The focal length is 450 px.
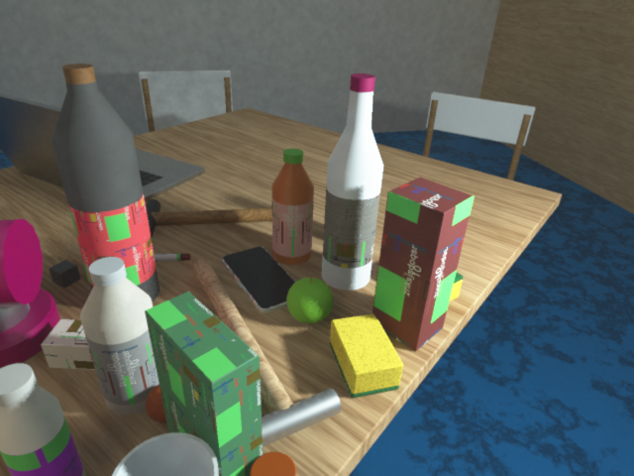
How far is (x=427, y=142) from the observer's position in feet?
6.73

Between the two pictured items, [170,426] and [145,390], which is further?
[145,390]

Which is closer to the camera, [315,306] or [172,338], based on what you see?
[172,338]

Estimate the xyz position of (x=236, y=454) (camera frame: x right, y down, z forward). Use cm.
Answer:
(-6.4, 17.2, 35.9)

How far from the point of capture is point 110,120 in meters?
0.51

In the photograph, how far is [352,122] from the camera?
22.64 inches

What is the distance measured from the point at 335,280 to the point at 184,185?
467mm

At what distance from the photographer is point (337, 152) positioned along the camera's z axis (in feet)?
1.95

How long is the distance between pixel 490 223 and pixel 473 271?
0.19 metres

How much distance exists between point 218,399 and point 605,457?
159.1 centimetres

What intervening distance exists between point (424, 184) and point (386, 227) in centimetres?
6.7

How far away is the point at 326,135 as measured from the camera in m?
1.31

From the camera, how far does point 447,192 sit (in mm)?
517

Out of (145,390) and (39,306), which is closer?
(145,390)

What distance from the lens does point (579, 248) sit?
2.54 metres

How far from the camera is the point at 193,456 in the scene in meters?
0.36

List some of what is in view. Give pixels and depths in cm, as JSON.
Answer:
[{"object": "bottle", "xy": [353, 194], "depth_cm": 59.8}, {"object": "box", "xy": [207, 382], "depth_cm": 30.9}]

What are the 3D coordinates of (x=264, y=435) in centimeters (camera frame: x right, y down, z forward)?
(-5.0, 19.2, 43.9)
